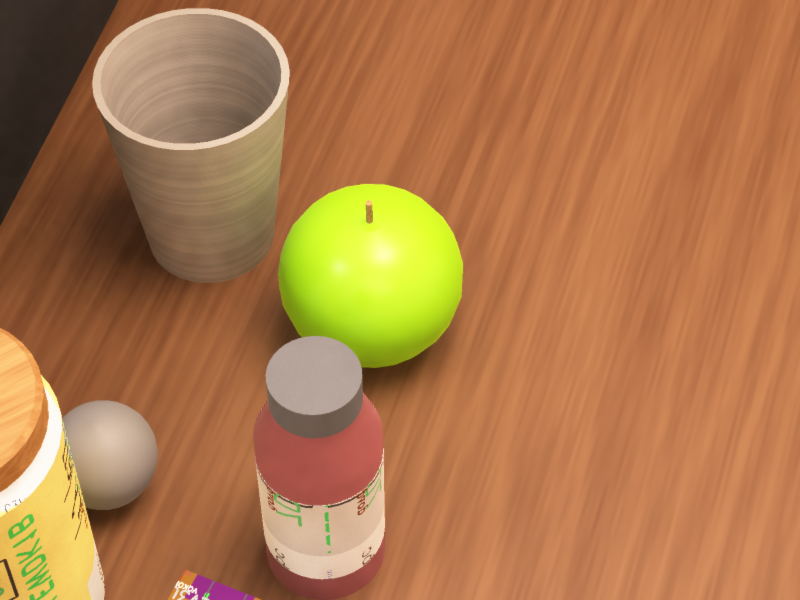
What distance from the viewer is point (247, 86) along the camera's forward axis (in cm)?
72.0

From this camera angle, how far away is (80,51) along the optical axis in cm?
79.3

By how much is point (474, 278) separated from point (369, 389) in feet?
0.220

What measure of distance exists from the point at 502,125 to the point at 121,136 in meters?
0.187

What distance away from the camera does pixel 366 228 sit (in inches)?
26.49

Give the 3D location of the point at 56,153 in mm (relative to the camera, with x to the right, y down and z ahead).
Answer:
(-143, -61, 781)

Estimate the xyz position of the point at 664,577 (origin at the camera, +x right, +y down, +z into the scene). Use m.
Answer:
(0.093, 0.097, 0.658)

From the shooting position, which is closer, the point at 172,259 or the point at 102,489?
the point at 102,489

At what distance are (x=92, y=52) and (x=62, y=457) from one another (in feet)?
0.963

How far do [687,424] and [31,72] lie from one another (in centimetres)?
28.3

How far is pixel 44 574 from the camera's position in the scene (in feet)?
1.925

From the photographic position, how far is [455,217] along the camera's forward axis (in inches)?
29.87

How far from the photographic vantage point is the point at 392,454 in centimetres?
69.0

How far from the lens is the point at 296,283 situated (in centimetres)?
67.9

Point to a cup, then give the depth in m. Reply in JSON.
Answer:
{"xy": [192, 101], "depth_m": 0.732}

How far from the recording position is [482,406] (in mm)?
702

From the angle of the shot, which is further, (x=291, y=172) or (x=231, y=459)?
(x=291, y=172)

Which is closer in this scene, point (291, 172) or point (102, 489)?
point (102, 489)
